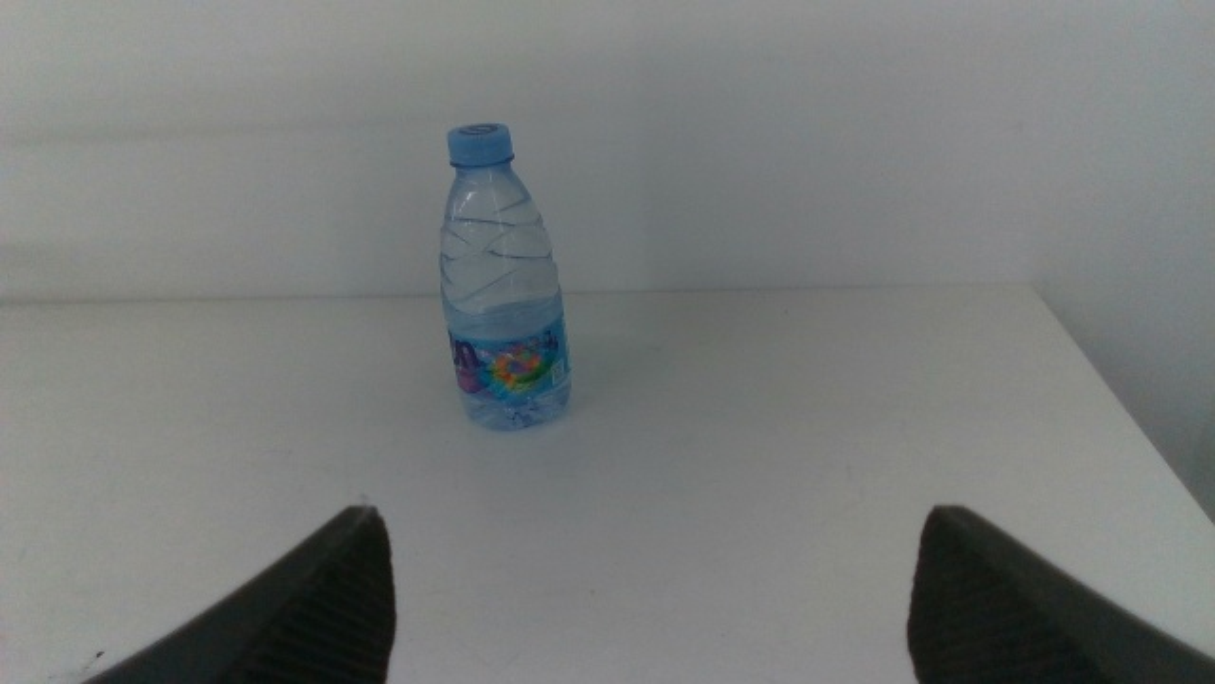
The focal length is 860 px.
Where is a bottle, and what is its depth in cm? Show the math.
Pixel: (504, 310)
Opposite edges: (472, 127), (524, 426)
Apparent span = √((524 − 472)² + (426 − 127)²) = 303 px
Physical span ≈ 16.4 cm
Depth = focal length × physical span / apparent span = 860 × 16.4 / 303 = 46.5 cm
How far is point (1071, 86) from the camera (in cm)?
55.8
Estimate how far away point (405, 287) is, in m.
0.678
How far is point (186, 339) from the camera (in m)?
0.634
